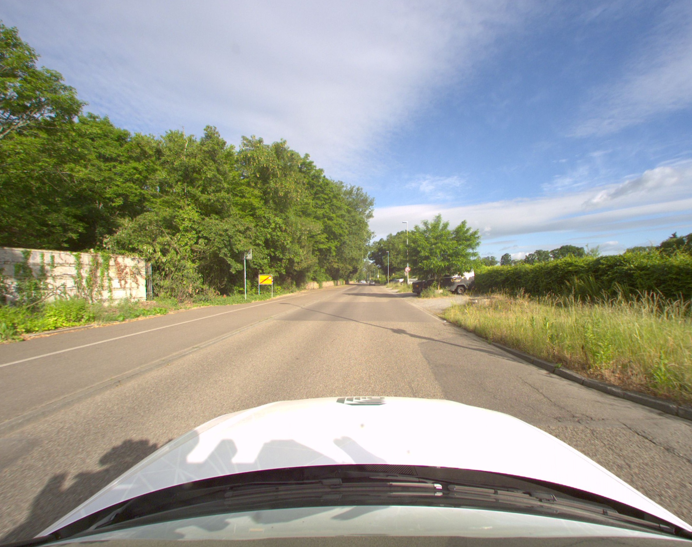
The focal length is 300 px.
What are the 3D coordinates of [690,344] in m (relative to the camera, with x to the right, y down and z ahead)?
(5.04, 1.02, 4.09)

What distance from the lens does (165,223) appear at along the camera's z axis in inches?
763

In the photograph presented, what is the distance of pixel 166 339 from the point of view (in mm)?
7316

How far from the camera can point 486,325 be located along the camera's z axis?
24.3ft

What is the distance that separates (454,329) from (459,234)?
15297 millimetres

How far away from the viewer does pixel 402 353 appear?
19.5 ft

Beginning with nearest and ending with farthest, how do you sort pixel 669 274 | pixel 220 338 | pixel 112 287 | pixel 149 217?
pixel 220 338
pixel 669 274
pixel 112 287
pixel 149 217

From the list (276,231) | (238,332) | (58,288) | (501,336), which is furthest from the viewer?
(276,231)

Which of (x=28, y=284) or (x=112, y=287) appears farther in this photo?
(x=112, y=287)

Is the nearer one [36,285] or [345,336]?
[345,336]

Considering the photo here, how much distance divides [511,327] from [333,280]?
6275 centimetres

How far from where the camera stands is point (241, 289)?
2196 cm

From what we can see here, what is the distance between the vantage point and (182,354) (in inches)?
233

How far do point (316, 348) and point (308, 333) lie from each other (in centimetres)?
177

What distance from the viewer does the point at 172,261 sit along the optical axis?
700 inches

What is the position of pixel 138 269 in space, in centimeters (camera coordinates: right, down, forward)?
(-1129, -20, 1654)

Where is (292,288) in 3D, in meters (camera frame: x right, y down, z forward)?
(-5.80, 1.62, 32.81)

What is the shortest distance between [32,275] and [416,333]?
1547 cm

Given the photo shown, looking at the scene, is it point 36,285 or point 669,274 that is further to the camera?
point 36,285

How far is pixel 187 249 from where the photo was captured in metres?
17.7

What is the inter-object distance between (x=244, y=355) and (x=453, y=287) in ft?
73.2

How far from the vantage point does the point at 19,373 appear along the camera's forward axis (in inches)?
187

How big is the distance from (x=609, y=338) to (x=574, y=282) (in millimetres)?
10193
